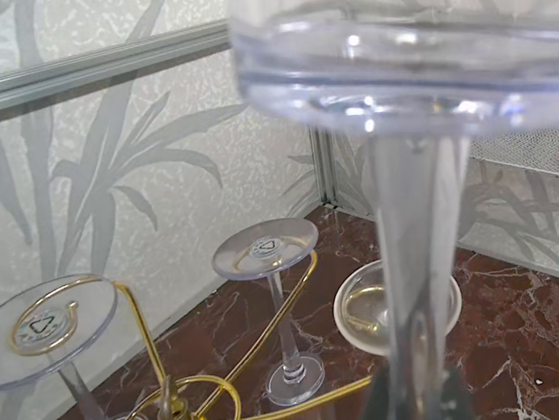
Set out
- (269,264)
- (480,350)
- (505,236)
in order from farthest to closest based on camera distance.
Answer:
(505,236) → (480,350) → (269,264)

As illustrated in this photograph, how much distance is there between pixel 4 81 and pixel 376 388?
1.997 feet

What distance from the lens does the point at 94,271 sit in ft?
2.55

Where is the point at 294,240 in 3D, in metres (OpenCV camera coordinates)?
(0.014, 0.019, 0.351)

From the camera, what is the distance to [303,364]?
0.40m

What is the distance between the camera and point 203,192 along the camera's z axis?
872mm

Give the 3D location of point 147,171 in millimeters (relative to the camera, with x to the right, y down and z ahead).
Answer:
(-184, -60, 791)

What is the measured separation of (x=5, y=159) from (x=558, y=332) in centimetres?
73.7

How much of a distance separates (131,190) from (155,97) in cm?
13.1

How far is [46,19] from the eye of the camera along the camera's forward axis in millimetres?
642

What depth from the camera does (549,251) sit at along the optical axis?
30.51 inches

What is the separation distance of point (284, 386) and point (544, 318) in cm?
46.1

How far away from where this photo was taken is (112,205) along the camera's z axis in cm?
76.8

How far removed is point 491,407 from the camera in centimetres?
57.0

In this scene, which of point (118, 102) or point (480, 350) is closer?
point (480, 350)

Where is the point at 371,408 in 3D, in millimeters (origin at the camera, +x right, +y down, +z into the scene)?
(16, 31, 84)

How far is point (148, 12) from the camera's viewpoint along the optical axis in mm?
719

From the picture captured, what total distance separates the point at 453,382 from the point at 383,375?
13 millimetres

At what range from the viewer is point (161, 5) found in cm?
73.0

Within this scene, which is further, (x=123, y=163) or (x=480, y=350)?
(x=123, y=163)

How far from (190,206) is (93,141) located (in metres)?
0.19

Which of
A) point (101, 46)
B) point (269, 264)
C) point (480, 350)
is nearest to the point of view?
point (269, 264)

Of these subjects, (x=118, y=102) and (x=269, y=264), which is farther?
(x=118, y=102)
